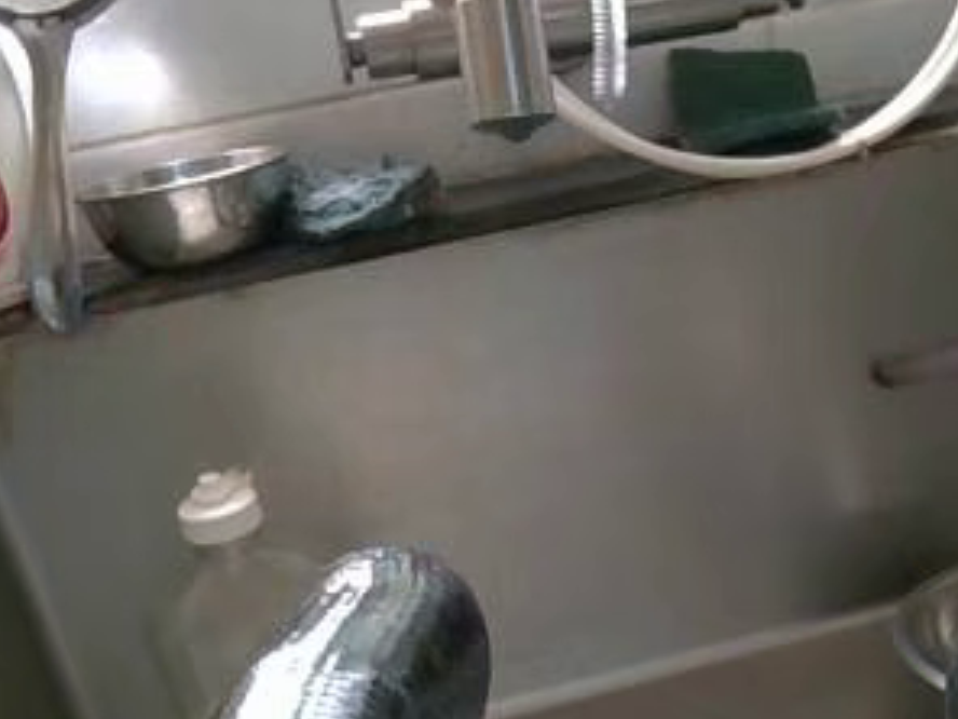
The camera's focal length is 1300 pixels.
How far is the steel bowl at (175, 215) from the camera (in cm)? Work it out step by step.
Real span ≈ 7.4 cm
Edges: (99, 234), (288, 187)
Apparent span = √((288 - 99)² + (234 - 187)²) = 195 px
Distance = focal length × real span / apparent span = 1300 × 7.4 / 195 = 49.3 cm
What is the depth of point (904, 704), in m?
0.56
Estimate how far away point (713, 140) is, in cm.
53.9
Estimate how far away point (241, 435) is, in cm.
52.4
